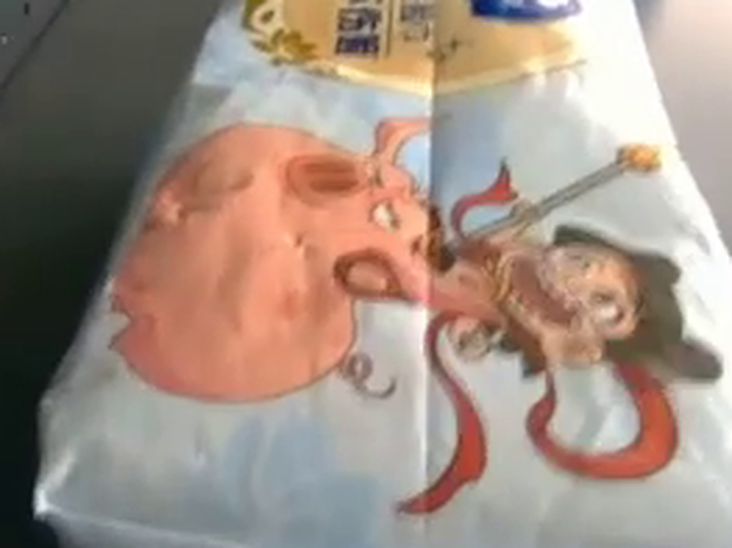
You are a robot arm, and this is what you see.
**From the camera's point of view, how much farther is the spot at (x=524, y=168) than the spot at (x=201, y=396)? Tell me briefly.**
It's 2.6 cm deeper.

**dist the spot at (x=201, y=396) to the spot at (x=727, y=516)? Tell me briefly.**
Just about 4.5 cm.

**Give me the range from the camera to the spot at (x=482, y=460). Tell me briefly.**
It's 7.6 cm away.

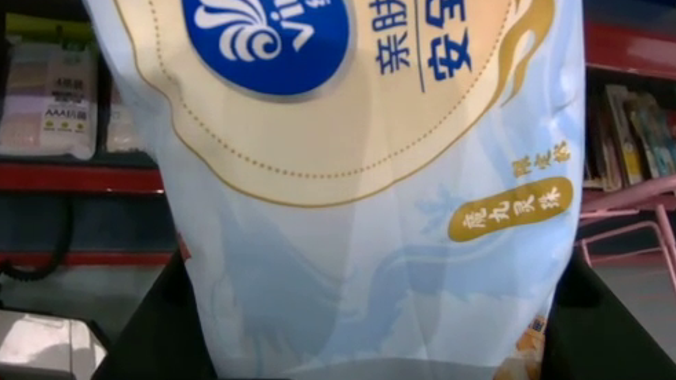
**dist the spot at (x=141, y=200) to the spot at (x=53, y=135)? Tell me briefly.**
Just about 41.1 cm.

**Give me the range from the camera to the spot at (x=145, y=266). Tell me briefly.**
It's 102.4 cm away.

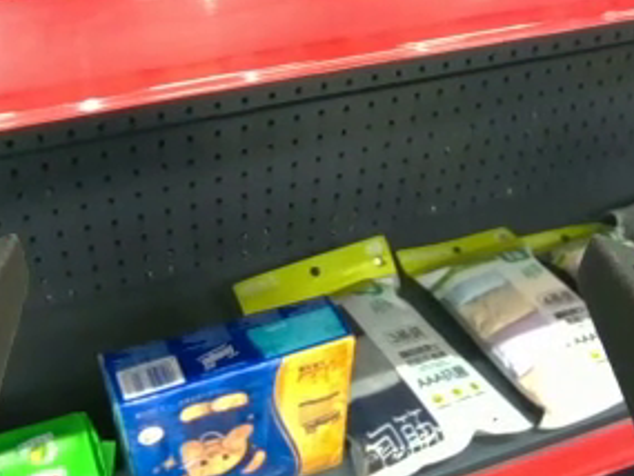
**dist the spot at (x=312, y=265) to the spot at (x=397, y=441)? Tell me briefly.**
Just about 21.2 cm.

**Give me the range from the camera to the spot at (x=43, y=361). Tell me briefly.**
It's 64.5 cm away.

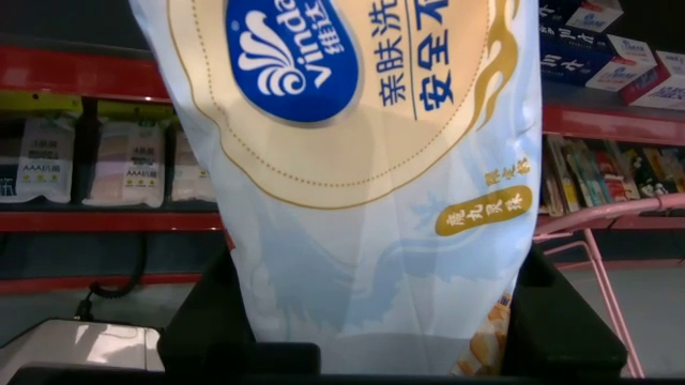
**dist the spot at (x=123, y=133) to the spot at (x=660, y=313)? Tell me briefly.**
Just about 197.2 cm.

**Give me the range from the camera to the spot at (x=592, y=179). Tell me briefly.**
It's 97.9 cm away.

